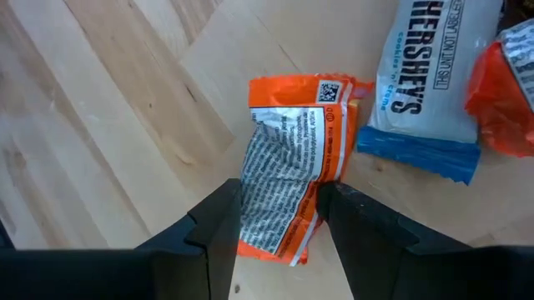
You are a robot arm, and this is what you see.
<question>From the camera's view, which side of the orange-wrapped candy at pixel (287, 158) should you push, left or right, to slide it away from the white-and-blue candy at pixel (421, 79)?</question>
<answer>right</answer>
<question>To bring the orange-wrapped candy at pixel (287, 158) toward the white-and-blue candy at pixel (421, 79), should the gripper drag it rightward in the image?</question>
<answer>yes</answer>
